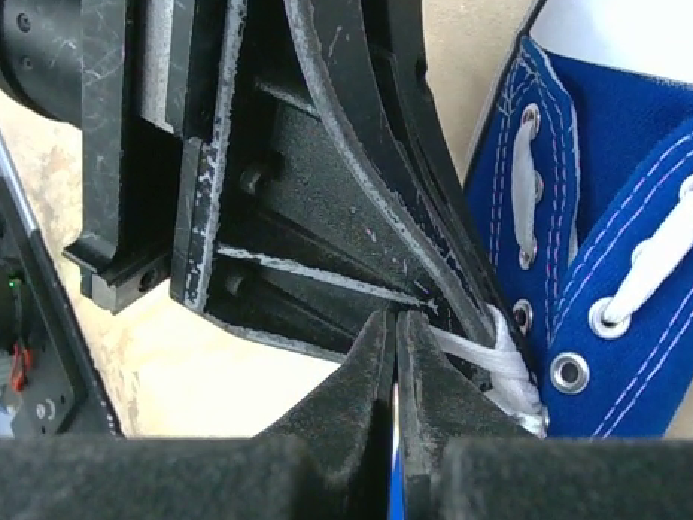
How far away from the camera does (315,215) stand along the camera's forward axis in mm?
147

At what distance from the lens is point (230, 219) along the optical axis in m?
0.14

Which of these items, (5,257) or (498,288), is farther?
(5,257)

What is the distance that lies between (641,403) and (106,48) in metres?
0.13

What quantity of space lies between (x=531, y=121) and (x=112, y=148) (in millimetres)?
101

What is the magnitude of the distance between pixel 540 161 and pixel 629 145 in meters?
0.02

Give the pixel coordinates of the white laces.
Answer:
(500, 373)

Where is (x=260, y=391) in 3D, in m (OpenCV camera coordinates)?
(-0.040, 0.062, 0.313)

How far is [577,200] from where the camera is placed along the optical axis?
15.4 centimetres

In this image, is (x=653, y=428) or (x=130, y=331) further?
(x=130, y=331)

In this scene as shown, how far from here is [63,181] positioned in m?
0.45

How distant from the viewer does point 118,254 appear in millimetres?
144

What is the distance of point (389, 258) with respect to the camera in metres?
0.14

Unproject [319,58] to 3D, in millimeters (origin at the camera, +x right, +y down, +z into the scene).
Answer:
(-4, -35, 114)

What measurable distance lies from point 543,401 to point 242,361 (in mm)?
198

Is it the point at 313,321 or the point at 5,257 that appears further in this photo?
the point at 5,257

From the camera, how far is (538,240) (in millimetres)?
162

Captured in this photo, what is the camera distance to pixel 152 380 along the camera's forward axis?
14.93 inches
